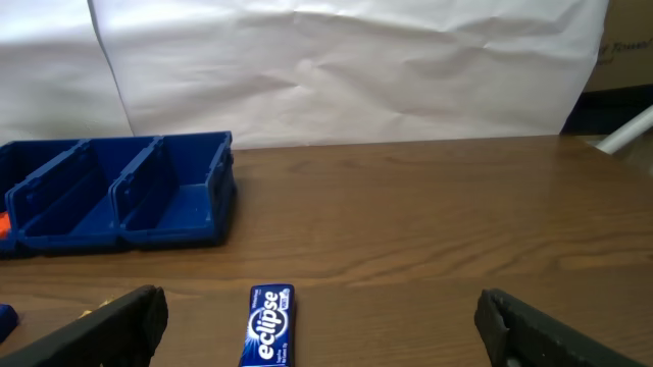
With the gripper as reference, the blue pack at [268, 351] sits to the left.
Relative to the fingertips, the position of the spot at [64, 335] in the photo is lower.
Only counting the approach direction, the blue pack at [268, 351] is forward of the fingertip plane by 8.1 cm.
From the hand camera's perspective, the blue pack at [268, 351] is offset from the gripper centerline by 14.5 cm down.
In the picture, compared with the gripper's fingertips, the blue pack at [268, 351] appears lower.
